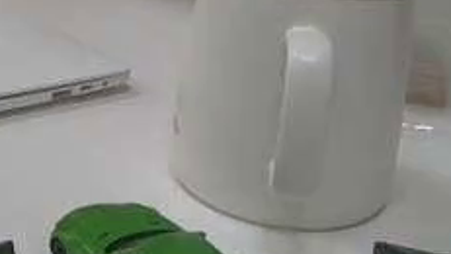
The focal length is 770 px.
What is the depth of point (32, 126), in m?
0.355
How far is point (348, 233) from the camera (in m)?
0.289
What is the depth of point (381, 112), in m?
0.282
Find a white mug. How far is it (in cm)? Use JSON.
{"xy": [287, 129], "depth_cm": 24.6}
